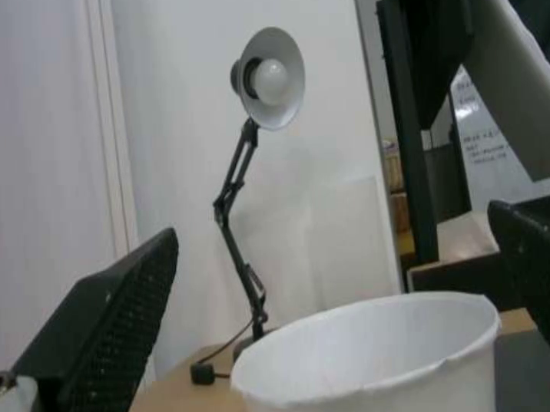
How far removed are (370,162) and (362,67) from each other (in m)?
0.16

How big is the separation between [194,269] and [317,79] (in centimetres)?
50.9

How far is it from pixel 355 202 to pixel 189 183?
45.7cm

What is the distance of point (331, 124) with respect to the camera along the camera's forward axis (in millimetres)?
885

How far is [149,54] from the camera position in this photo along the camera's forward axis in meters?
1.06

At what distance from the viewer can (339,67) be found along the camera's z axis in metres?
0.87

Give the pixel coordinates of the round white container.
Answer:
(368, 376)

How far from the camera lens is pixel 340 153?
2.888 feet

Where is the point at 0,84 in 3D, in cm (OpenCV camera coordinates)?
(-73.9, -24.7, 104.6)

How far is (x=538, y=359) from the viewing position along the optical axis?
0.44m

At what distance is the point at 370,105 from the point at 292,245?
0.32 meters

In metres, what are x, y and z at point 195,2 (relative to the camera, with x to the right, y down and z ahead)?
(-0.212, -0.411, 1.012)

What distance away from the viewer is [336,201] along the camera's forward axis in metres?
0.89

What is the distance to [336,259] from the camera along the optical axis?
35.46 inches

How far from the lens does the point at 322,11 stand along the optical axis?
34.51 inches
